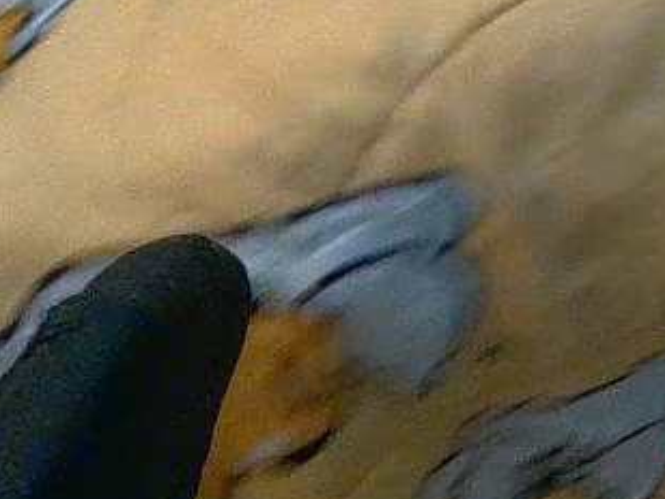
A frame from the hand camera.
How far is the spot at pixel (x=252, y=392) away from the spot at pixel (x=24, y=48) in centimeters? Number only. -> 21.5
Any idea how far the spot at pixel (x=418, y=368) is from the spot at pixel (x=153, y=323) in centimeters? Number only. -> 39.0
Distance between the spot at pixel (x=132, y=67) and the spot at pixel (x=476, y=407) please
(in centimeters) Number only. -> 25.9
the depth at the spot at pixel (x=153, y=323) in centimeters? Number only. -> 8.1
